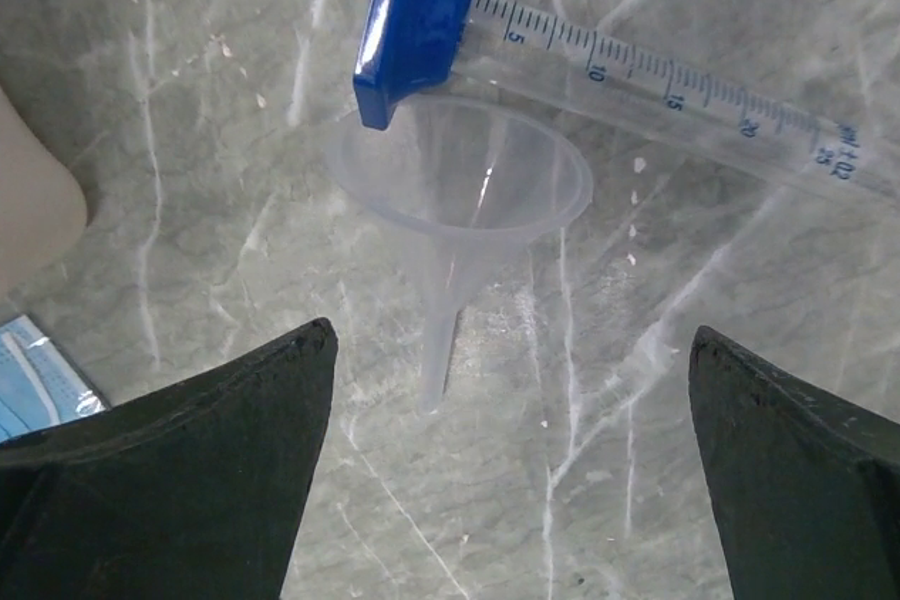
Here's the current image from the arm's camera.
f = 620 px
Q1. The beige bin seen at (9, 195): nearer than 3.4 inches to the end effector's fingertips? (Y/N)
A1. N

